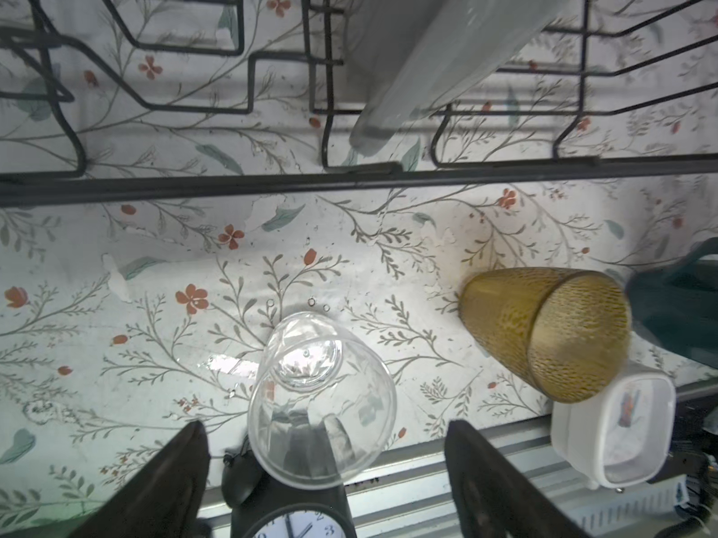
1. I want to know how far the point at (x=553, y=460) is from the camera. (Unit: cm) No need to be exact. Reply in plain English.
In camera coordinates, the point at (x=553, y=460) has a depth of 29 cm.
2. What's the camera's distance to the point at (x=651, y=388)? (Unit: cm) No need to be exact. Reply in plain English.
The depth of the point at (x=651, y=388) is 27 cm.
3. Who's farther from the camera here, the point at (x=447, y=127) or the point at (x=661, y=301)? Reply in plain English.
Of the pair the point at (x=447, y=127) and the point at (x=661, y=301), the one farther out is the point at (x=661, y=301).
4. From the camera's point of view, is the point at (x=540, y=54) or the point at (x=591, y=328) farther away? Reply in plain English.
Given the point at (x=591, y=328) and the point at (x=540, y=54), the farther one from the lens is the point at (x=540, y=54).
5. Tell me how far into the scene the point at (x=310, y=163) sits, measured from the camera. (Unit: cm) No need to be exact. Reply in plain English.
From where the picture was taken, the point at (x=310, y=163) is about 20 cm away.
